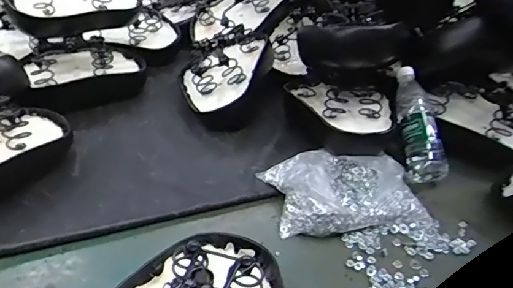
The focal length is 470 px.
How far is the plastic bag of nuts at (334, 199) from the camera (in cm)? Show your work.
Edges: (279, 234), (433, 219)
Real size ≈ 26.2 cm
Size in pixels = √((433 - 279)² + (234 - 219)²) = 155 px
Distance from the camera = focal length · real size / size in pixels = 470 · 26.2 / 155 = 79.4 cm
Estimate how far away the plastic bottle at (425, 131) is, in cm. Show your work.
Edges: (410, 66), (427, 183)
Real size ≈ 22.6 cm
Size in pixels = √((427 - 410)² + (183 - 66)²) = 118 px
Distance from the camera = focal length · real size / size in pixels = 470 · 22.6 / 118 = 90.0 cm
